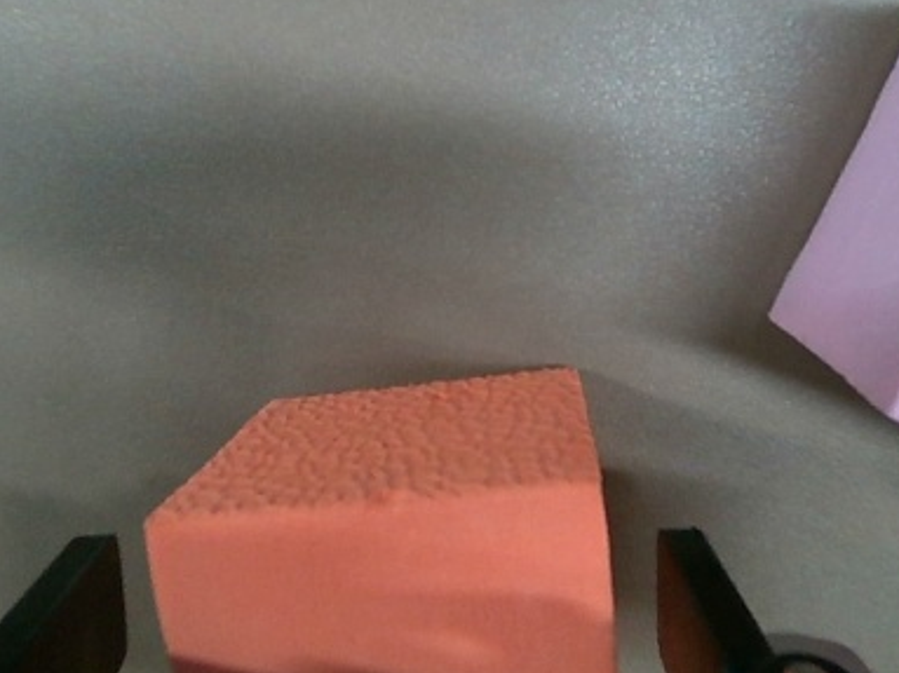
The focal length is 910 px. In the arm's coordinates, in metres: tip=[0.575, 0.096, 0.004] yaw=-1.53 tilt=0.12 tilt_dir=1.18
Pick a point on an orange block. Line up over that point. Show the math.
Orange block: pixel (388, 533)
Spot straight below the gripper: (392, 547)
Offset right in the picture: about 0.009 m
Offset up in the picture: about 0.027 m
Picture right, in the arm's axes = (cos(yaw), sin(yaw)) = (cos(-1.53), sin(-1.53)) = (0.041, -0.999)
Picture up, in the arm's axes = (-sin(yaw), cos(yaw)) = (0.999, 0.041)
Move = offset right * picture right + offset up * picture up = 0.009 * (0.041, -0.999) + 0.027 * (0.999, 0.041) = (0.027, -0.008) m
New position = tip + move = (0.575, 0.096) + (0.027, -0.008) = (0.602, 0.088) m
Length of the move = sqrt(0.027^2 + (-0.008)^2) = 0.028 m
Lined up to begin with (within 0.02 m)? 0.028 >= 0.02, so no
